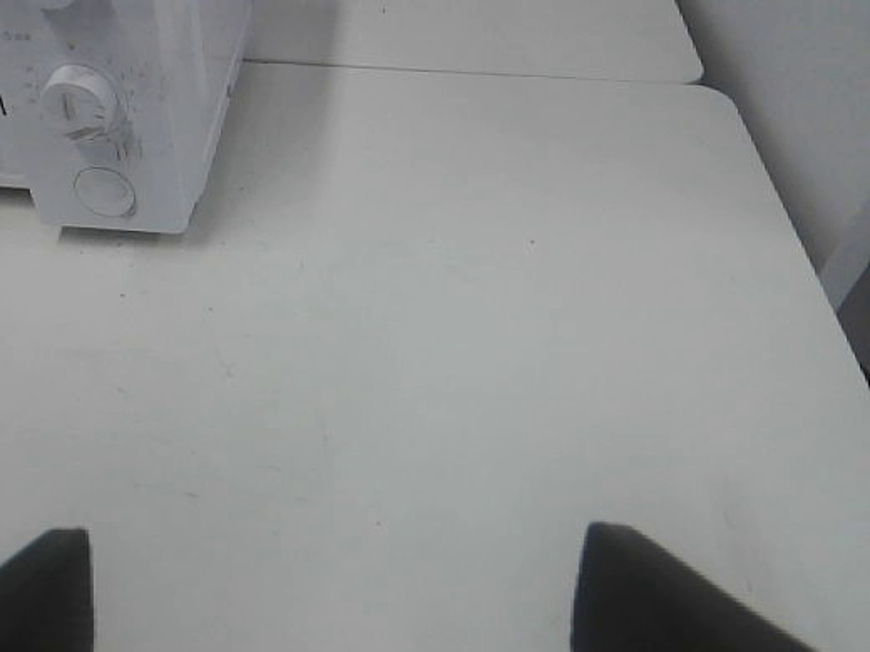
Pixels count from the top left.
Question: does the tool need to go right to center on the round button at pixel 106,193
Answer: No.

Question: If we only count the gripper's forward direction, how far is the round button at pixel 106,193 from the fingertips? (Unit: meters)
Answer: The forward distance from the fingertips along the tool axis to the round button at pixel 106,193 is 0.413 meters.

